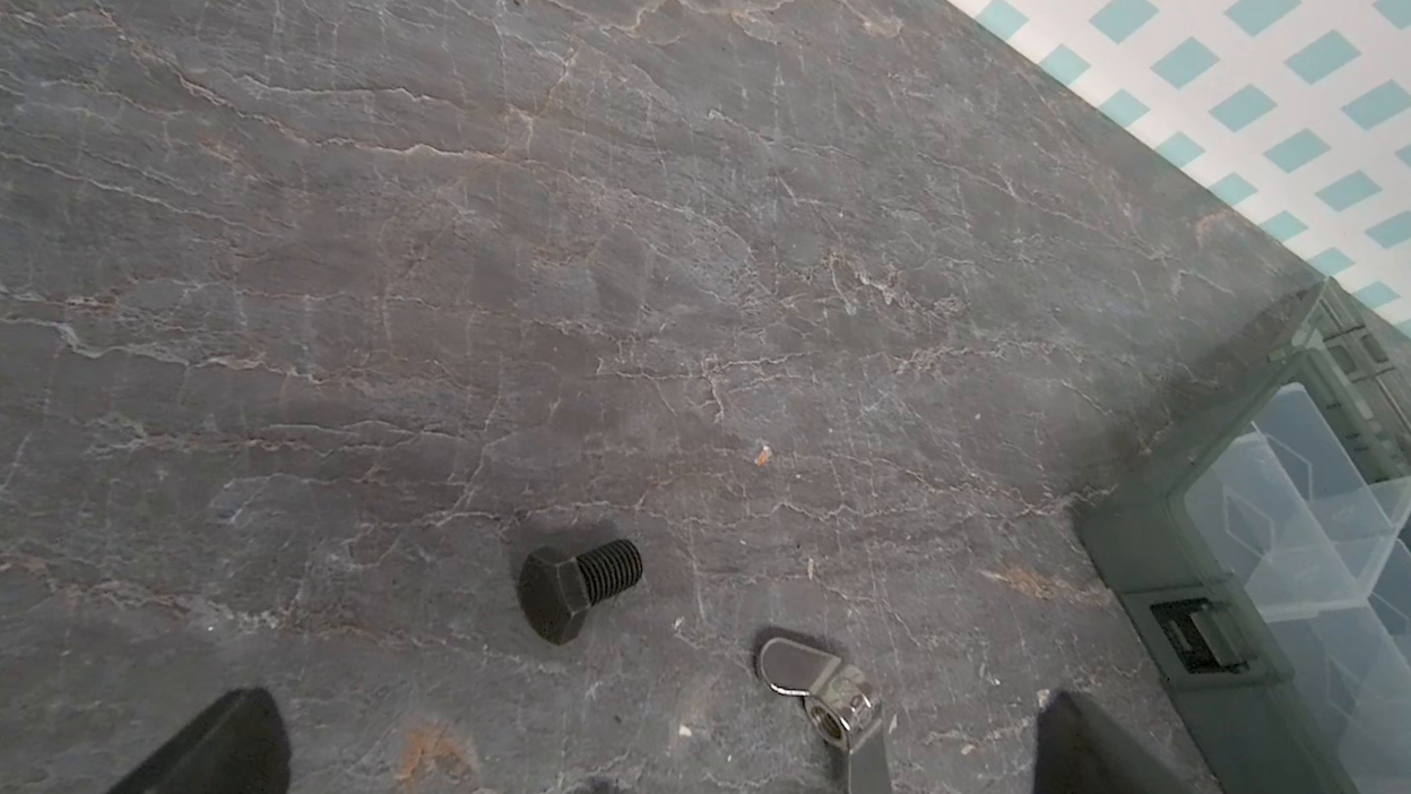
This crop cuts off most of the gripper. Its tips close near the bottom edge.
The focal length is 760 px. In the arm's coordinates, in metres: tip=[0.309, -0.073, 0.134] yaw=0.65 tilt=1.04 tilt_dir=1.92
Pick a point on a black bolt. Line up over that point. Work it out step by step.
Black bolt: at (562, 580)
Spot straight below the gripper: (417, 751)
Gap right in the picture ≈ 0.028 m
Gap up in the picture ≈ 0.037 m
Picture right, in the arm's axes = (cos(yaw), sin(yaw)) = (cos(0.65), sin(0.65)) = (0.796, 0.605)
Picture up, in the arm's axes = (-sin(yaw), cos(yaw)) = (-0.605, 0.796)
Move = gap right · picture right + gap up · picture up = 0.028 · (0.796, 0.605) + 0.037 · (-0.605, 0.796) = (0.000, 0.046) m
New position = tip + move = (0.309, -0.073) + (0.000, 0.046) = (0.309, -0.027) m
Distance to move = √(0.000² + 0.046²) = 0.046 m
Lined up before the move (within 0.02 m)? 0.046 ≥ 0.02, so no
